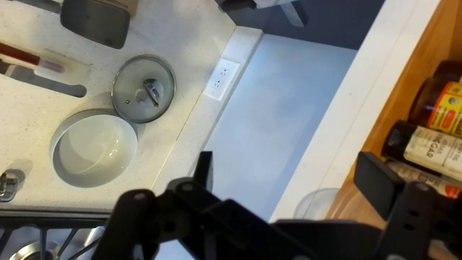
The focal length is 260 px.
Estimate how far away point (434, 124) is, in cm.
34.7
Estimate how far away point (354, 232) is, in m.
0.092
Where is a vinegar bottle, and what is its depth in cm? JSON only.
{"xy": [429, 148], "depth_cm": 29.8}
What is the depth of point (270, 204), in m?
0.620
